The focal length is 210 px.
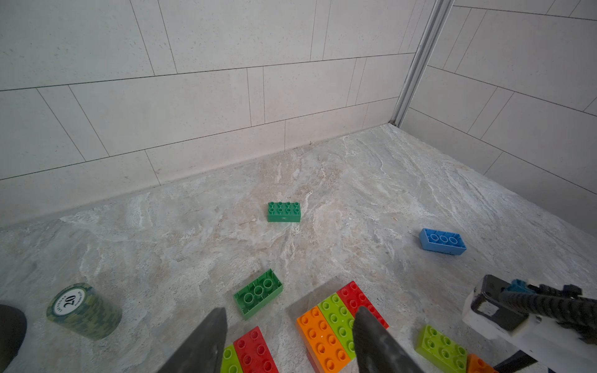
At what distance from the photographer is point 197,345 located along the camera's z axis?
2.71 inches

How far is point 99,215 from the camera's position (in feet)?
1.281

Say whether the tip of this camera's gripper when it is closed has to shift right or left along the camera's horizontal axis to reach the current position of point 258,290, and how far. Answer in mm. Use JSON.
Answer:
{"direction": "left", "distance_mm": 45}

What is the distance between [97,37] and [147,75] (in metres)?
0.070

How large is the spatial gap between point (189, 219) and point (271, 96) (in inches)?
12.49

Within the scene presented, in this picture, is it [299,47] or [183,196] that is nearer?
[183,196]

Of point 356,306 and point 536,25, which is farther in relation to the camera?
point 536,25

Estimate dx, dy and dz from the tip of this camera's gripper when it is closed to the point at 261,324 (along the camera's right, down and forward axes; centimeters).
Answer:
(-3.9, 11.0, 18.3)

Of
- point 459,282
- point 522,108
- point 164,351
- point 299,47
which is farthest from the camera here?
point 522,108

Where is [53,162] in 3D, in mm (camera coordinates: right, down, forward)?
(-416, -55, 366)

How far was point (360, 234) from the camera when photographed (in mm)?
389

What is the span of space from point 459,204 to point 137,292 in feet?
2.042

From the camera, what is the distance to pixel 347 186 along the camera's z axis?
480 mm

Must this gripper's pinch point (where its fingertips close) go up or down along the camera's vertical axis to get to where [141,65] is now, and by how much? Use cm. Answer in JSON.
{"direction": "up", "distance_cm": 25.8}

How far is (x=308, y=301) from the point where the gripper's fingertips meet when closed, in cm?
22.7

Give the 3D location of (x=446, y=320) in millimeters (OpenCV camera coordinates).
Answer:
(218, 164, 292)

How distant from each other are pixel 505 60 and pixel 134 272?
895 millimetres

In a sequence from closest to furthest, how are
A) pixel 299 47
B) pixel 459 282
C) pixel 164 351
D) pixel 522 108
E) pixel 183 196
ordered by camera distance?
pixel 164 351 < pixel 459 282 < pixel 183 196 < pixel 299 47 < pixel 522 108

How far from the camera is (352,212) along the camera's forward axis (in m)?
0.426

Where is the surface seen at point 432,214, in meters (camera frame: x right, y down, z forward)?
(0.296, 0.039, 0.433)

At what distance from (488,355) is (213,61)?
602 mm

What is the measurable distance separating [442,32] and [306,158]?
0.529 metres

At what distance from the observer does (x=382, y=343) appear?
69mm

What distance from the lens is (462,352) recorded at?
0.252 meters

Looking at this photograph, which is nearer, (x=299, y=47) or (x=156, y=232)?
(x=156, y=232)

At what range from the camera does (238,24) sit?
15.21 inches

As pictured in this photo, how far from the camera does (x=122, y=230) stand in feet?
1.210
